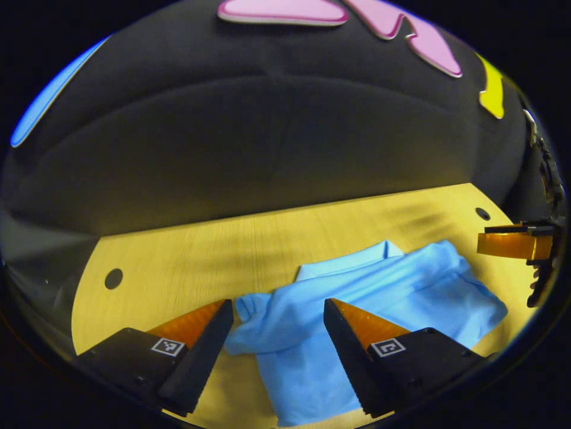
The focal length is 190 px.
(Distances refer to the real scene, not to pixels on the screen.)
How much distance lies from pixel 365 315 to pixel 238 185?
0.23m

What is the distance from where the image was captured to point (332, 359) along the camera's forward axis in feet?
0.47

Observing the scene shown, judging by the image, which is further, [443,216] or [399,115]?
[443,216]

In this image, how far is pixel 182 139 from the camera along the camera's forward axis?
0.555ft

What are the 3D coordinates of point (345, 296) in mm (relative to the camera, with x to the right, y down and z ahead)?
(74, 113, 207)

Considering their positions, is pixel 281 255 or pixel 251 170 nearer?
pixel 251 170

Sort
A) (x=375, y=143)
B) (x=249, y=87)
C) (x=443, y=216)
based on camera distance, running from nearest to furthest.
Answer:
(x=249, y=87) → (x=375, y=143) → (x=443, y=216)

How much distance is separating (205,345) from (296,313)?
0.14m

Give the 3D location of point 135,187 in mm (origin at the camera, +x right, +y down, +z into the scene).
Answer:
(-211, -45, 208)

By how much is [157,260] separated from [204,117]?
27.5 centimetres

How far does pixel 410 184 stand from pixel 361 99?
0.830ft

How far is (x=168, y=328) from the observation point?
7.9 cm

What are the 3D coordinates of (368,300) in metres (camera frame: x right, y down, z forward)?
(0.101, 0.118, 0.197)

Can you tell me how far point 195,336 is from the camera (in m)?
0.08

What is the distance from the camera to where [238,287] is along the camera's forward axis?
0.785 ft

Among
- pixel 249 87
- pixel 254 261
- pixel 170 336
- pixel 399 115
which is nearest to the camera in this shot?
pixel 170 336

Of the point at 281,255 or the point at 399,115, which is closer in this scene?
the point at 399,115

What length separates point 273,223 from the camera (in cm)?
33.2

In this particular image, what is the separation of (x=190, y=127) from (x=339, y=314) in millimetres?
227

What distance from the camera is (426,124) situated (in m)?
0.20

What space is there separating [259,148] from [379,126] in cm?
15.5

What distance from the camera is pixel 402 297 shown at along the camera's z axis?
0.19 meters

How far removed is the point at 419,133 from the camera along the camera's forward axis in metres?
0.21
